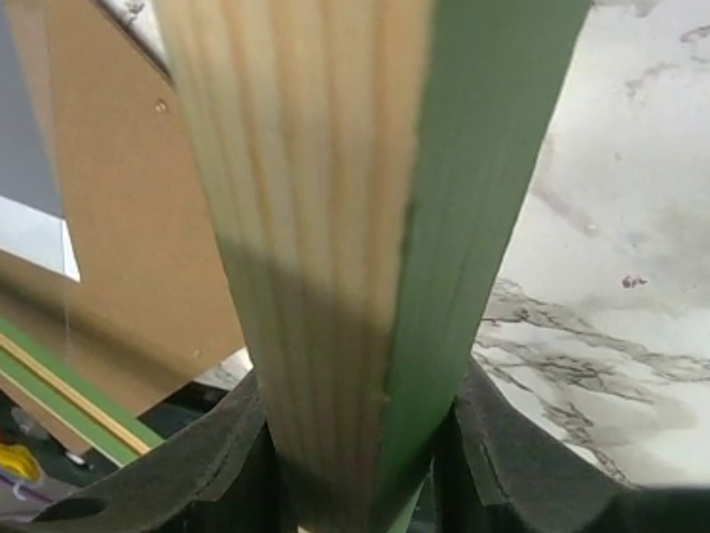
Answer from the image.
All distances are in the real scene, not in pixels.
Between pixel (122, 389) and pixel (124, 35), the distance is 217 millimetres.
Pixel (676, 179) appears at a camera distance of 201 millimetres.
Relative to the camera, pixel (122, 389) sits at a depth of 411 millimetres.
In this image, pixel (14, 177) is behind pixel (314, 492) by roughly 225 millimetres.
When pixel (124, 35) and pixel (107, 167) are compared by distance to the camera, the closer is pixel (124, 35).
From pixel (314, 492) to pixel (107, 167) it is 225 millimetres.
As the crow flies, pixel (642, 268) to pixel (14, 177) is 267 millimetres.
